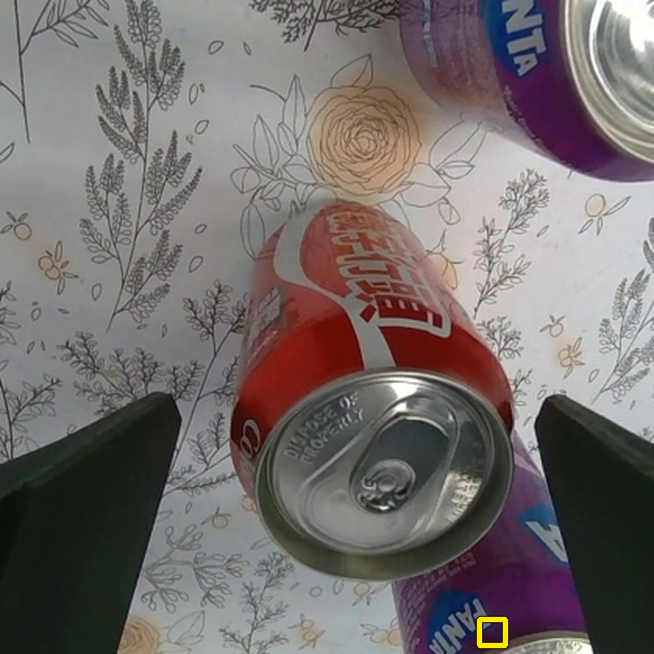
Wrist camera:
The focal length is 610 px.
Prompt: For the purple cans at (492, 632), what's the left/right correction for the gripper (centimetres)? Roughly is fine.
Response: Around 4 centimetres to the right.

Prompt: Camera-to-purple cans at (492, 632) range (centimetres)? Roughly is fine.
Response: Its depth is about 16 centimetres.

